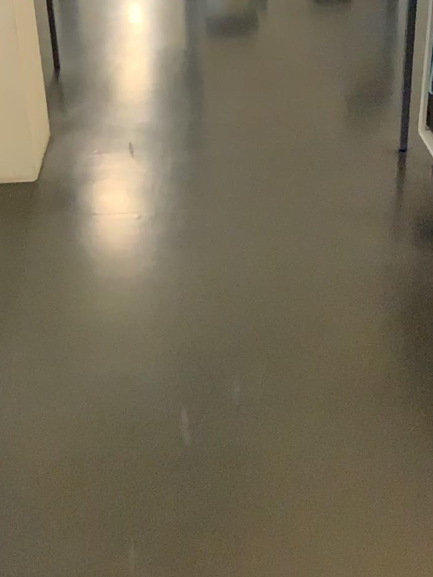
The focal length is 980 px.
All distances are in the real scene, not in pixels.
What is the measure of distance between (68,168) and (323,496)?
1.94m

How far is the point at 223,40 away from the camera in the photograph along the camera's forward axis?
4908mm

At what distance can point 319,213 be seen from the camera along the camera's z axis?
127 inches

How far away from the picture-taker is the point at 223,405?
236 cm

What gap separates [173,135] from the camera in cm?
384

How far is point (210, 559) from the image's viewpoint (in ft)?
6.38

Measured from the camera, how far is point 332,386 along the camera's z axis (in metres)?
2.41

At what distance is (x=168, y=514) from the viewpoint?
2056 millimetres

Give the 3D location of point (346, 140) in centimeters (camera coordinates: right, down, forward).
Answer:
(50, -57, 376)

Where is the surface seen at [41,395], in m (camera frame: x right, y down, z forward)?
(-0.43, 0.26, 2.41)

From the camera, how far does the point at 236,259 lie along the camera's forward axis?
2979mm

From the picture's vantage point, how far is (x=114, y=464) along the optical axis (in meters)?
2.19

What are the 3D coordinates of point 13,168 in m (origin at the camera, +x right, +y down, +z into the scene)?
(-0.74, -0.44, 3.52)
